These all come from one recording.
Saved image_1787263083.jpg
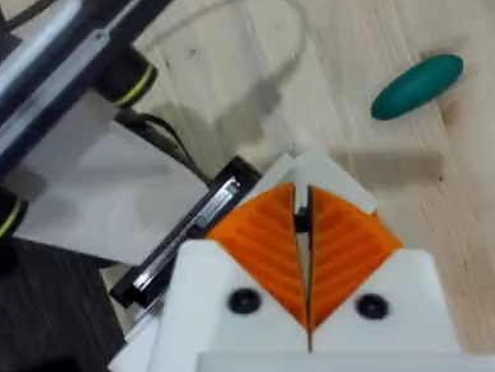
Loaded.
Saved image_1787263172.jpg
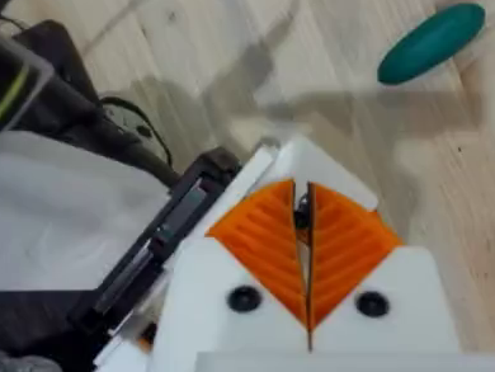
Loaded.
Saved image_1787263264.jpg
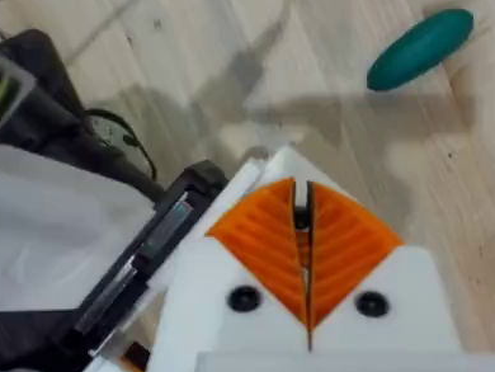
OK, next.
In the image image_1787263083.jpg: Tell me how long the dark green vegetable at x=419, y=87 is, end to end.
My estimate is 92 millimetres.
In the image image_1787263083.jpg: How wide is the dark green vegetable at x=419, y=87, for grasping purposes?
Approximately 35 millimetres.
